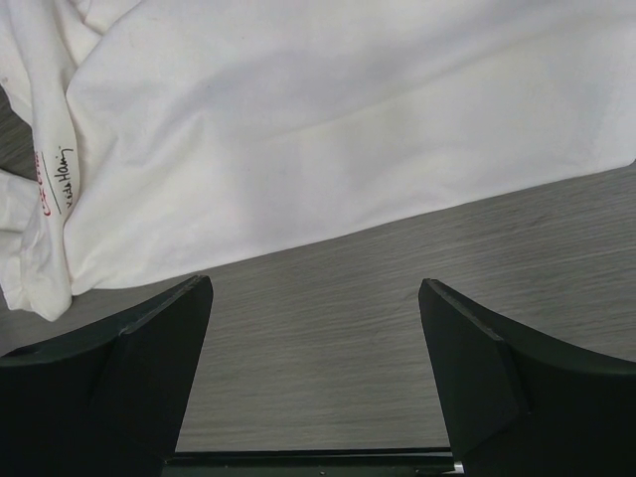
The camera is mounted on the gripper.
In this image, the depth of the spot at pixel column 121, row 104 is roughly 0.322 m.
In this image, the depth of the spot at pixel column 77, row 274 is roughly 0.419 m.
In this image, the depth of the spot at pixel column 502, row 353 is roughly 0.083 m.
